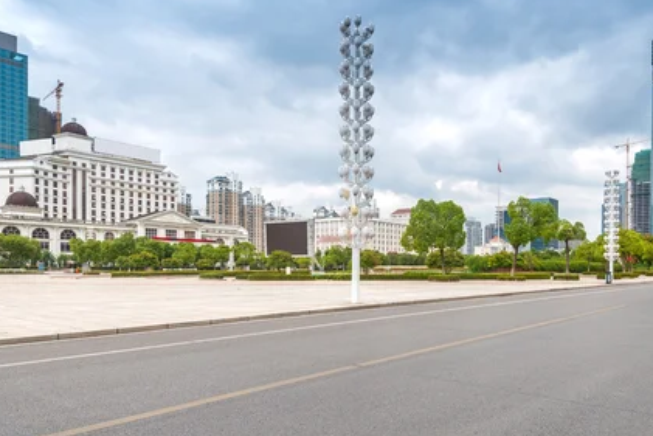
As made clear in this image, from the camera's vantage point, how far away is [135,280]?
169 feet

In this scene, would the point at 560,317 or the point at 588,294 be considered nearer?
the point at 560,317

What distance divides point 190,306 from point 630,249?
2631 inches

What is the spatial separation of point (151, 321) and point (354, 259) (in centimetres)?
828

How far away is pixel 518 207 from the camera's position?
50045mm

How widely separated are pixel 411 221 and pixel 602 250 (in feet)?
102

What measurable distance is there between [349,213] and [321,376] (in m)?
13.1

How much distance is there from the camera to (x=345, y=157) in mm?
20510

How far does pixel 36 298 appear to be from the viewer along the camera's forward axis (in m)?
23.5

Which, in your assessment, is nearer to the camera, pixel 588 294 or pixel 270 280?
pixel 588 294

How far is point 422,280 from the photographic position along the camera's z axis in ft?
138

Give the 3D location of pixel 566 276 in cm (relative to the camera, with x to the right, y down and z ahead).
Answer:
(2093, 515, 4526)

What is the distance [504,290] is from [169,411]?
24152 millimetres

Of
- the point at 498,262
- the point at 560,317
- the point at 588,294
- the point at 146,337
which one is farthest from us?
the point at 498,262

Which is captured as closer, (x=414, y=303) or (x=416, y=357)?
(x=416, y=357)

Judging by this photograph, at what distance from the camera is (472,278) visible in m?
43.9

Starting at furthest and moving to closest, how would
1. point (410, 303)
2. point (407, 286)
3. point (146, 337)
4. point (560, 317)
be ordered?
point (407, 286) → point (410, 303) → point (560, 317) → point (146, 337)

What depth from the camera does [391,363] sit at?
26.4ft

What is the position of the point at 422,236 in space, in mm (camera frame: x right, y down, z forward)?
(9112, 1755, 50176)

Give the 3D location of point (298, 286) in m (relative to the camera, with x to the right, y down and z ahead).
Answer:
(-1.73, 4.43, 35.60)

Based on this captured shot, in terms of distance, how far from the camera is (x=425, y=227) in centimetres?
5006

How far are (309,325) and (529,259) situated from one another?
56866mm

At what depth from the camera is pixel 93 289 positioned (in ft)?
105
